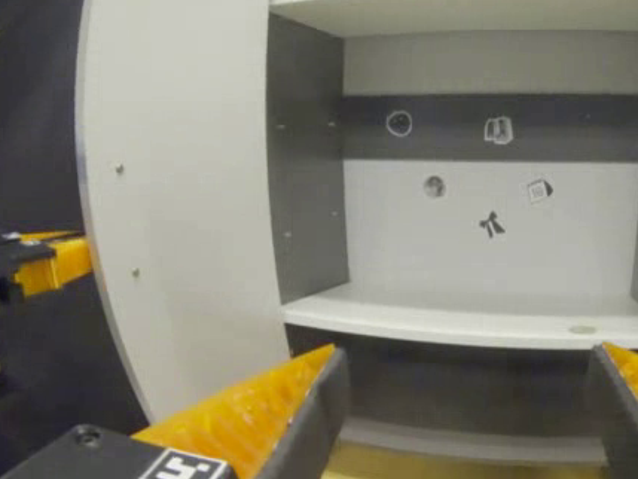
distance from camera to the spot at pixel column 594, row 42 - 43 centimetres
depth at the spot at pixel column 124, row 183 - 27 centimetres
Distance (the spot at pixel column 124, row 183, the spot at pixel column 259, row 12) - 21 centimetres
